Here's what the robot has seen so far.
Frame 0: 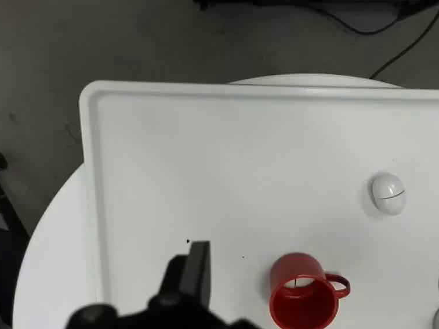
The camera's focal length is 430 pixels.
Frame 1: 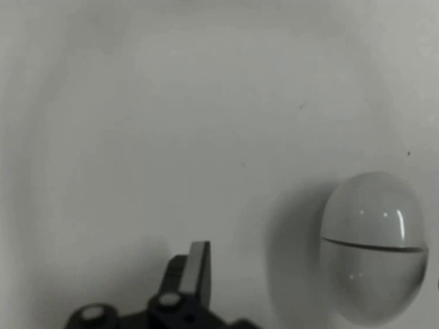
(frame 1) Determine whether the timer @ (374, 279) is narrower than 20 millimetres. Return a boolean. false
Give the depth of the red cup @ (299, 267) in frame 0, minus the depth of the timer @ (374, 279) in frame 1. 446 millimetres
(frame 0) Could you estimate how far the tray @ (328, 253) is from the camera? approximately 629 millimetres
